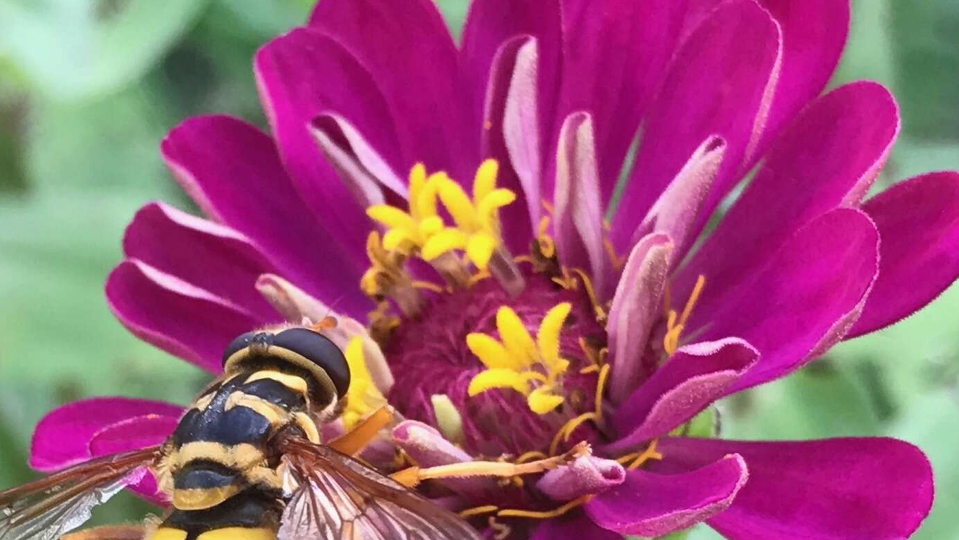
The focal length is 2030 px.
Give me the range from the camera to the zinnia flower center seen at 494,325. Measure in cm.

9.9

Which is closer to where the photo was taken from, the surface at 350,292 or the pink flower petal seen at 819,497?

pink flower petal seen at 819,497

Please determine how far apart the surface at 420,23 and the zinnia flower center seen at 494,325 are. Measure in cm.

1.5

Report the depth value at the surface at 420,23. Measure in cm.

9.7

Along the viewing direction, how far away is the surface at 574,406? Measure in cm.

9.5

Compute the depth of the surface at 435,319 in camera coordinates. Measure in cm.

10.2

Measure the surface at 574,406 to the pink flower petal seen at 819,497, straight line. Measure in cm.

1.6

